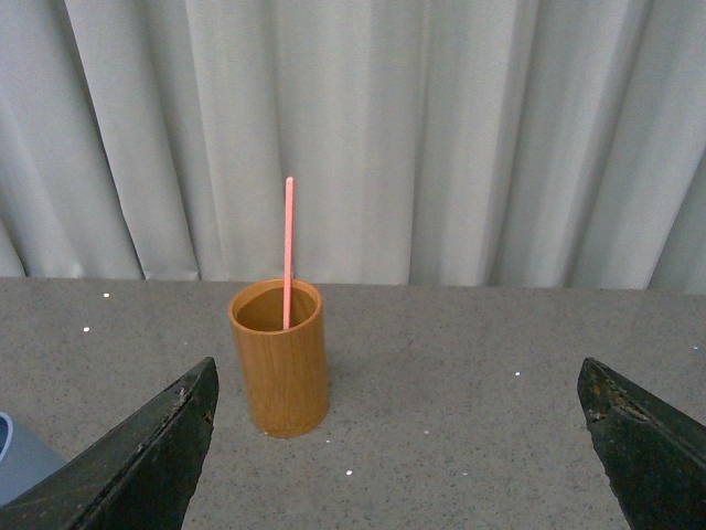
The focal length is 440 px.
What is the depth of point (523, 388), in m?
0.47
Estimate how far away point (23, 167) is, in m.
0.58
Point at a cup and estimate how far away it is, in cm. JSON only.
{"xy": [282, 361], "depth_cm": 36.5}
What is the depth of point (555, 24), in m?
0.51
